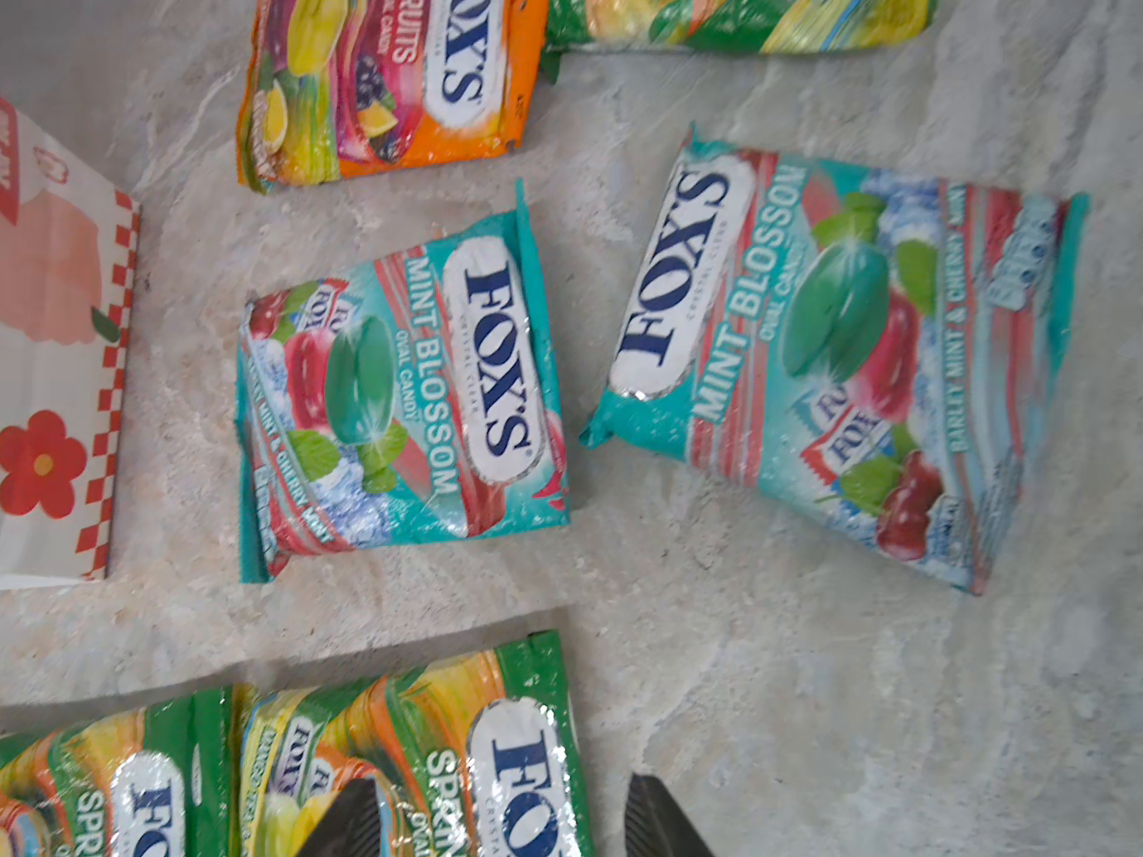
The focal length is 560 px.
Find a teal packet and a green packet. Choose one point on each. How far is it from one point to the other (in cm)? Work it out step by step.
Teal packet: pixel (845, 337), depth ≈ 19.5 cm
Green packet: pixel (76, 835), depth ≈ 24.1 cm
Offset in the image plane ≈ 35.8 cm
Depth offset = 24.1 - 19.5 = 4.6 cm
Distance = √(offset in the image plane² + depth offset²) = √(35.8² + 4.6²) = 36.1 cm
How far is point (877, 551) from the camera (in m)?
0.19
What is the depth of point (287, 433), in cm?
23.4
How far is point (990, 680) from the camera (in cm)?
18.7
